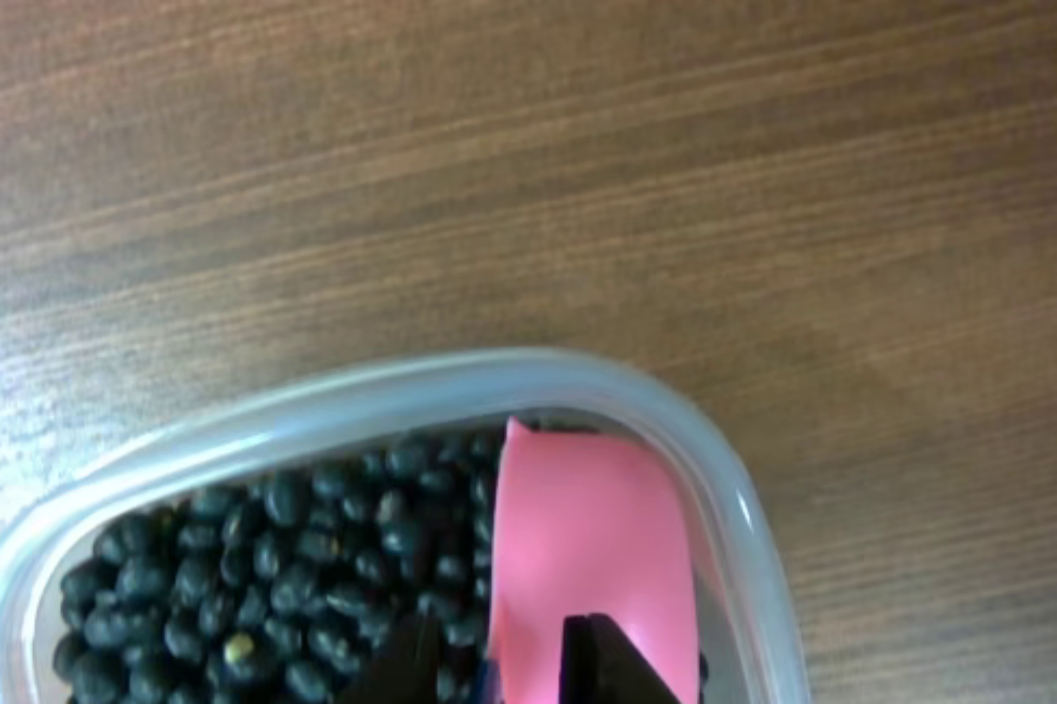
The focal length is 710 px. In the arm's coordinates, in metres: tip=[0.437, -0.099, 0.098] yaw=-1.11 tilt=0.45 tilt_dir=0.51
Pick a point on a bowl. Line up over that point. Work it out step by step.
Bowl: pixel (347, 410)
Spot straight below the gripper: (514, 586)
Offset right in the picture ~ -0.032 m
Offset up in the picture ~ 0.032 m
Picture right, in the arm's axes = (cos(yaw), sin(yaw)) = (cos(-1.11), sin(-1.11)) = (0.445, -0.896)
Picture up, in the arm's axes = (-sin(yaw), cos(yaw)) = (0.896, 0.445)
Move = offset right * picture right + offset up * picture up = -0.032 * (0.445, -0.896) + 0.032 * (0.896, 0.445) = (0.014, 0.043) m
New position = tip + move = (0.437, -0.099) + (0.014, 0.043) = (0.451, -0.056) m
Distance to move = sqrt(0.014**2 + 0.043**2) = 0.045 m
Lined up before the move (within 0.02 m)? 0.045 >= 0.02, so no
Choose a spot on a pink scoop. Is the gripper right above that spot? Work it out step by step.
Pink scoop: pixel (592, 555)
Spot straight below the gripper: (514, 586)
Offset right in the picture ~ 0.014 m
Offset up in the picture ~ 0.005 m
Picture right, in the arm's axes = (cos(yaw), sin(yaw)) = (cos(-1.11), sin(-1.11)) = (0.445, -0.896)
Picture up, in the arm's axes = (-sin(yaw), cos(yaw)) = (0.896, 0.445)
Move = offset right * picture right + offset up * picture up = 0.014 * (0.445, -0.896) + 0.005 * (0.896, 0.445) = (0.011, -0.010) m
New position = tip + move = (0.437, -0.099) + (0.011, -0.010) = (0.448, -0.109) m
Distance to move = sqrt(0.011**2 + (-0.010)**2) = 0.015 m
Lined up (within 0.02 m)? 0.015 < 0.02, so yes
